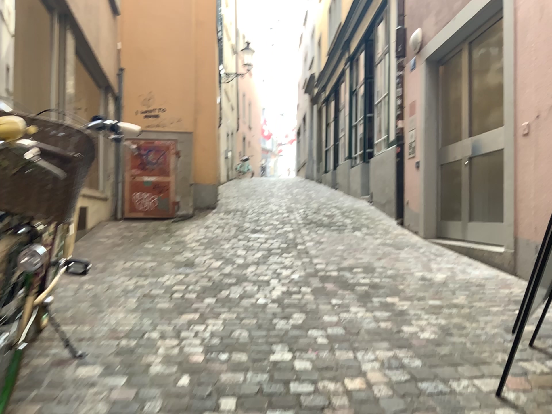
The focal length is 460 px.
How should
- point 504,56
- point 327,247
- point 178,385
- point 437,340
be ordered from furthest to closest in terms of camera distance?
point 327,247 > point 504,56 > point 437,340 > point 178,385

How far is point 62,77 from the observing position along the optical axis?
4.20 metres

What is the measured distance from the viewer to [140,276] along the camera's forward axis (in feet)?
11.8

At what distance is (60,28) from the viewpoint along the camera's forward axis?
4.10 meters

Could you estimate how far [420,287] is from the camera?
3.41 metres

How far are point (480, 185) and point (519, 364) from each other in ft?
8.71

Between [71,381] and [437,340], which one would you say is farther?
[437,340]

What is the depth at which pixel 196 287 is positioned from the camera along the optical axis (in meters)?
3.36

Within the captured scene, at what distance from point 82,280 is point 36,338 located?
1.11 m

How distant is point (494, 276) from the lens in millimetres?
3701

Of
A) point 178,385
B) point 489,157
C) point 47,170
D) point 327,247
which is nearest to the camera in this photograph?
point 47,170

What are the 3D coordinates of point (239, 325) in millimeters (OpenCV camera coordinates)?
(-180, 662, 2584)

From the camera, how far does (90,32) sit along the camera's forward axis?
4.89 metres

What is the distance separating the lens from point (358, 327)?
8.50 ft

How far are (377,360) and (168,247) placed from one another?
3.02 meters

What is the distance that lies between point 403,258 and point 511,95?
1.69 m

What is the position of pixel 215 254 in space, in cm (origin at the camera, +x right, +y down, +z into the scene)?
(-54, 46, 448)

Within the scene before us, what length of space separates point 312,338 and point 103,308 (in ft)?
4.27

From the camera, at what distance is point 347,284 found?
3504 millimetres

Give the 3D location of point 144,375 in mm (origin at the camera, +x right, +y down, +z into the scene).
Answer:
(-541, 715, 1967)

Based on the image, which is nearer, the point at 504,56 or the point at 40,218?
the point at 40,218

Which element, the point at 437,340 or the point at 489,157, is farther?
the point at 489,157

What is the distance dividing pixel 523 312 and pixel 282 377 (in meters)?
1.05
